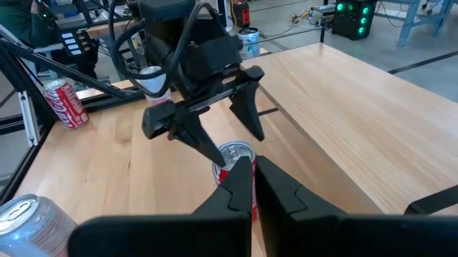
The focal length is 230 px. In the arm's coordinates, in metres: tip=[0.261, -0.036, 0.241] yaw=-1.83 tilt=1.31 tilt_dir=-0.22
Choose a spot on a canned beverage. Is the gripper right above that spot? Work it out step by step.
Canned beverage: at (37, 225)
Going straight down, the gripper lands: below the image
Offset right in the image ~ -0.254 m
Offset up in the image ~ 0.071 m
Image right, in the arm's axes = (cos(yaw), sin(yaw)) = (cos(-1.83), sin(-1.83)) = (-0.256, -0.967)
Image up, in the arm's axes = (-sin(yaw), cos(yaw)) = (0.967, -0.256)
Move = offset right * image right + offset up * image up = -0.254 * (-0.256, -0.967) + 0.071 * (0.967, -0.256) = (0.134, 0.227) m
Goal = tip + move = (0.261, -0.036) + (0.134, 0.227) = (0.395, 0.191) m
Distance to move = sqrt(0.134**2 + 0.227**2) = 0.264 m
Lined up (within 0.02 m)? 0.264 >= 0.02, so no
